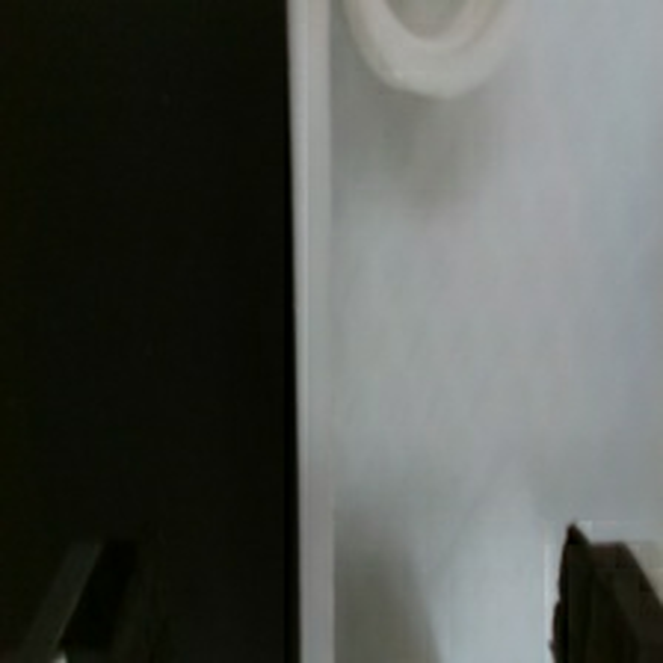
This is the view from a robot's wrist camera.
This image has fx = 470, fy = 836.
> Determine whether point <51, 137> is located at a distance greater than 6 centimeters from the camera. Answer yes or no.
yes
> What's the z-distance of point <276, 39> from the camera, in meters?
roughly 0.107 meters
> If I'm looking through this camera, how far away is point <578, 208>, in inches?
roughly 4.6 inches
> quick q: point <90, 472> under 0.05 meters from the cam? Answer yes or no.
no
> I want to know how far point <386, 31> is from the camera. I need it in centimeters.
roughly 8.7 centimeters
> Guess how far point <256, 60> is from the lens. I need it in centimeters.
roughly 10.7 centimeters
